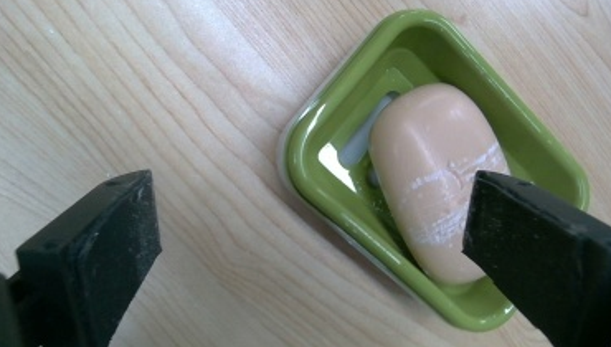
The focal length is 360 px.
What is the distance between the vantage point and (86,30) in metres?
0.151

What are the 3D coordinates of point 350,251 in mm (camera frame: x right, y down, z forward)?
(23, 39, 181)

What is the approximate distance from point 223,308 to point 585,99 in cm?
23.0

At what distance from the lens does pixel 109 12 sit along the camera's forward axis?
0.153 meters

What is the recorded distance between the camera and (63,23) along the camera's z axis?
0.149 meters

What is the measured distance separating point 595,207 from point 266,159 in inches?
7.72

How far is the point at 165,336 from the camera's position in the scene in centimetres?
16.4

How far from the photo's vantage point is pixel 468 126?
0.514ft

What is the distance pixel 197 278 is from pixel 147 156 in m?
0.061

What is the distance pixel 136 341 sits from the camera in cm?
16.1

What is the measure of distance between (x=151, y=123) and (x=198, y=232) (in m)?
0.054

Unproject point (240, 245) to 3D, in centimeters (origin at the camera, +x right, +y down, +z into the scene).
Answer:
(-3.1, 3.4, 16.9)

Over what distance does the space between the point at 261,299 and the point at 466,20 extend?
0.178 meters

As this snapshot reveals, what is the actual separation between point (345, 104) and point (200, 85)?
6.7 cm

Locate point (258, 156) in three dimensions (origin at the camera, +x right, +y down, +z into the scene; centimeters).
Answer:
(-2.2, -0.8, 16.9)

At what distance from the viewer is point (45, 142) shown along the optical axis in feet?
0.488

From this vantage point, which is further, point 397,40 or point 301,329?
point 301,329

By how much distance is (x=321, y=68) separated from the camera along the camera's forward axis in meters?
0.174

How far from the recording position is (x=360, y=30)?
17.8 centimetres

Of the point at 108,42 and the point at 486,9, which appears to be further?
the point at 486,9
